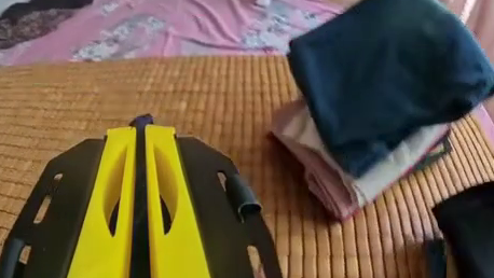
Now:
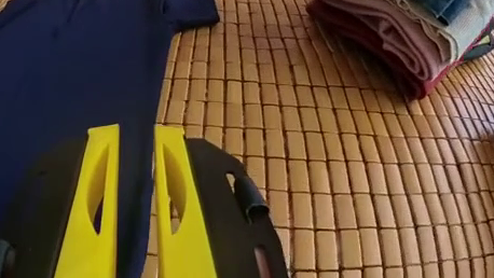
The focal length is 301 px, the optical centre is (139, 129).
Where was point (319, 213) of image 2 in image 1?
out of view
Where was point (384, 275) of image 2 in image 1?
out of view
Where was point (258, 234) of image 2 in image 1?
on the gripper
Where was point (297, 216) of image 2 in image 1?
out of view
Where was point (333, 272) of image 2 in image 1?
out of view
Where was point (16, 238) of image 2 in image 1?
on the gripper
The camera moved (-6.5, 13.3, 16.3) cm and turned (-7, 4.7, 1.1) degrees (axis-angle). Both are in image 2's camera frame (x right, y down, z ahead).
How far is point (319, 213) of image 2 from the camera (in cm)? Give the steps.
In image 1: out of view, so can't triangulate
Depth: about 24.9 cm
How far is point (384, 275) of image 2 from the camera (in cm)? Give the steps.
In image 1: out of view, so can't triangulate
Depth: about 19.8 cm
